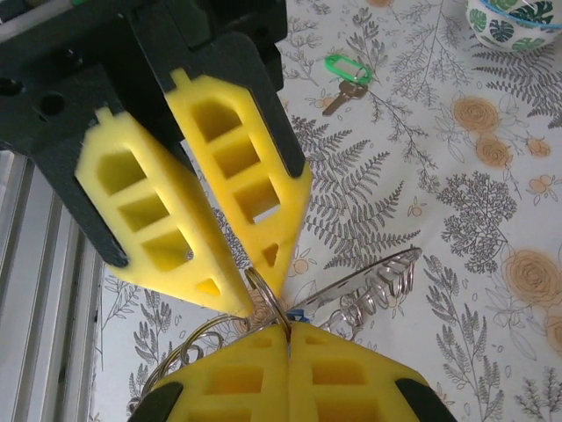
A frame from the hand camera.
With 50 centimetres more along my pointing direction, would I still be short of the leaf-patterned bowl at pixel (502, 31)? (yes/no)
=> No
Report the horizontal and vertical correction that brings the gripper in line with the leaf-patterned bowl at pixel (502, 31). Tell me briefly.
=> Adjust 19.2 centimetres to the right and 8.8 centimetres up.
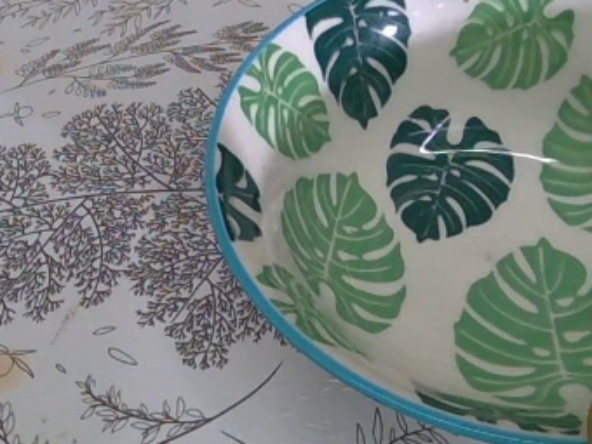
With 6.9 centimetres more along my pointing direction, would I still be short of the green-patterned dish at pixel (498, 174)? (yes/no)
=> Yes
